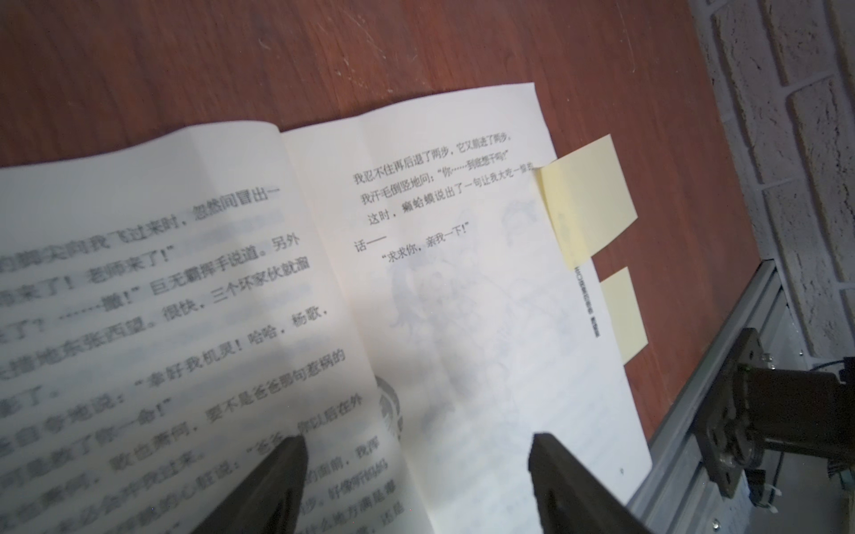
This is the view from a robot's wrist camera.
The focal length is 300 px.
For the fingers to line up with the page near [485, 327], the hand should shift 3.2 cm to the right.
In this image, the depth of the page near [485, 327] is roughly 15.0 cm.
